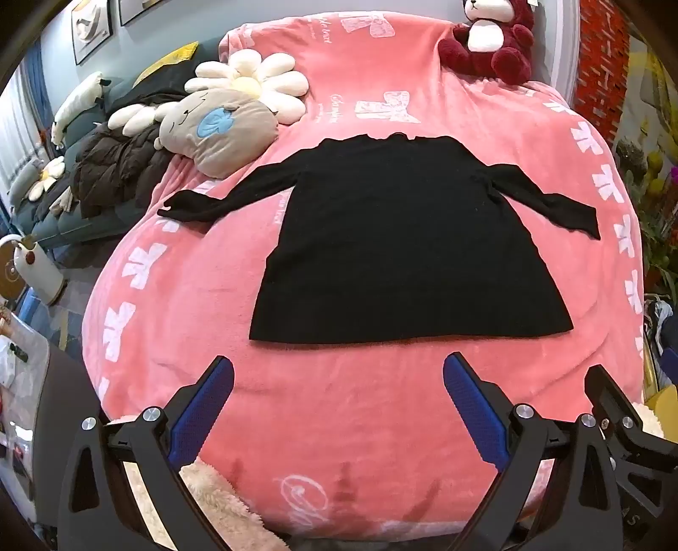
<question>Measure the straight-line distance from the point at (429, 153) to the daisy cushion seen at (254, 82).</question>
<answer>82.2 cm</answer>
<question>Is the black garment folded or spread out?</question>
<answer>The black garment is spread out flat.</answer>
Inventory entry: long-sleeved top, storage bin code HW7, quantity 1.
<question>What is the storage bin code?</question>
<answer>The storage bin code is HW7.</answer>
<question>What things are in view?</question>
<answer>A black long-sleeved garment, a patterned blanket, a teddy bear, flower-shaped cushions, a plush pillow, a sofa and two gripper arms are in view.</answer>
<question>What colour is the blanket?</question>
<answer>Pink with white bows</answer>
